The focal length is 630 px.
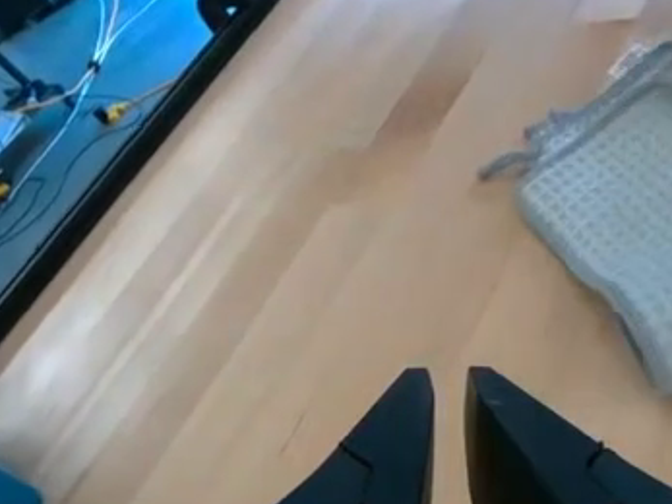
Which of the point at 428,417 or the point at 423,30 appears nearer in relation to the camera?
the point at 428,417

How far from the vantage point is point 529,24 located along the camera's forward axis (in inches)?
16.97

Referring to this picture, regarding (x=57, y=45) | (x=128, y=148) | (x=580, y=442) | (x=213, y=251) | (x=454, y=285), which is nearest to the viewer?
(x=580, y=442)

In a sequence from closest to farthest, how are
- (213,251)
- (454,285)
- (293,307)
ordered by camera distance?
(454,285) → (293,307) → (213,251)

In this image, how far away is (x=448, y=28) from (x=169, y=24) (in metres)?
3.233

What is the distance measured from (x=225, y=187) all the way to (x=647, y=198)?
30.7 centimetres

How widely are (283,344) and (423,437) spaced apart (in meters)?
0.284

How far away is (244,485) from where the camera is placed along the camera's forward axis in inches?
12.13

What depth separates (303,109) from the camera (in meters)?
0.508

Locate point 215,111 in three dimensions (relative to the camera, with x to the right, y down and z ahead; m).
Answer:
(-0.106, -0.125, 0.580)

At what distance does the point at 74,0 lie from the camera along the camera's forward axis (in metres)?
4.420

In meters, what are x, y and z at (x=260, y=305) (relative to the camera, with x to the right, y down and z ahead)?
(-0.045, 0.033, 0.387)

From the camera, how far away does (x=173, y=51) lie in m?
3.147

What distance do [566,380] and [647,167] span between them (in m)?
0.123

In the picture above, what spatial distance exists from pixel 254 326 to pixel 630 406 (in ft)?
0.710

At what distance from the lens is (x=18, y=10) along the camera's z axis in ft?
14.118

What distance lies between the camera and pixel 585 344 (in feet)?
0.865

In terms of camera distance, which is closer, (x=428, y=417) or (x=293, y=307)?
(x=428, y=417)

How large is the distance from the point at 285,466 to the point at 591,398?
0.148 m

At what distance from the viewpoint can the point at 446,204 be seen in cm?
36.1

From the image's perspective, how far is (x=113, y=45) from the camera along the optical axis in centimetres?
362.2

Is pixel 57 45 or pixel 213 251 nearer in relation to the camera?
pixel 213 251

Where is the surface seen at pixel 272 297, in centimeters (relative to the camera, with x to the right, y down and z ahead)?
(-3.8, 2.8, 38.6)
